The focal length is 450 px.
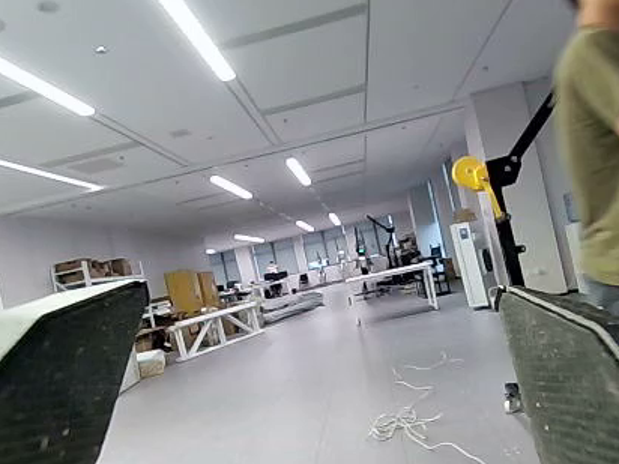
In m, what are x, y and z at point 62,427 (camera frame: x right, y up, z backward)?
(-0.037, -0.029, -0.068)

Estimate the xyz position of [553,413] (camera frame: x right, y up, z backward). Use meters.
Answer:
(0.041, -0.030, -0.073)

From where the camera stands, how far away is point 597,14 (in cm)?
94.2

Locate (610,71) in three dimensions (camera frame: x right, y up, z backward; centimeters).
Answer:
(56.8, 30.2, -85.2)

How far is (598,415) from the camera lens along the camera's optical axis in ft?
0.20

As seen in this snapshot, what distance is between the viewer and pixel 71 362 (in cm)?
7.1

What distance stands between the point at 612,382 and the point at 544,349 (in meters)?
0.02

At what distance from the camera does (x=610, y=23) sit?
0.94m

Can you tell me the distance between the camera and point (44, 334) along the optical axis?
6.6 centimetres

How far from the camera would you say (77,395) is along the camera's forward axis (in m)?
0.07

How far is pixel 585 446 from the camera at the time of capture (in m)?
0.06

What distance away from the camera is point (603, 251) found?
95.9 cm

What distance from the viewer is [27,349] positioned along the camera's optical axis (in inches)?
2.47
